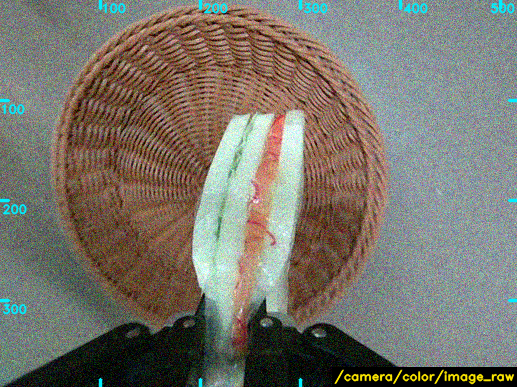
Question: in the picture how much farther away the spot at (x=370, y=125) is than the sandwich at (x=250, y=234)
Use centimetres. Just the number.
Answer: 8.9

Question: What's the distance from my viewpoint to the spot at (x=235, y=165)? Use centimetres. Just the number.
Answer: 17.0

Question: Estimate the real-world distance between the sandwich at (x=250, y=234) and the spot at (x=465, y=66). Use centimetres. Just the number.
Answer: 25.8

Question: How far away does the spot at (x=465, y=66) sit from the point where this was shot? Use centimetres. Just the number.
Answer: 27.2

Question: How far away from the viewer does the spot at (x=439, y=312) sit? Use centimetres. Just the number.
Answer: 32.5

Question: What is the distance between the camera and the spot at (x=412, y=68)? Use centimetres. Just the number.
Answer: 27.7

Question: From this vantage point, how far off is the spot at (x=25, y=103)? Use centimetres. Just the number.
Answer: 32.6

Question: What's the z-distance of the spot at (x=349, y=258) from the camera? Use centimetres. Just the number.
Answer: 26.3

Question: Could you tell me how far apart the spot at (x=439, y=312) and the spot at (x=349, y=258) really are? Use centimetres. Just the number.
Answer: 14.6

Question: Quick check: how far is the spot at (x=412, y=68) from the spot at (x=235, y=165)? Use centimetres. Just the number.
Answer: 20.8

